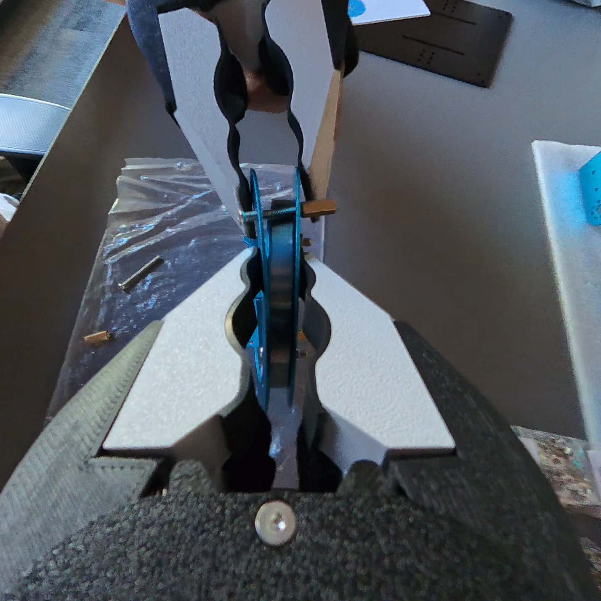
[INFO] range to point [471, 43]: 36.5 centimetres
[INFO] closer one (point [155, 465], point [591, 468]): point [155, 465]
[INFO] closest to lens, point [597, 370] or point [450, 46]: point [597, 370]
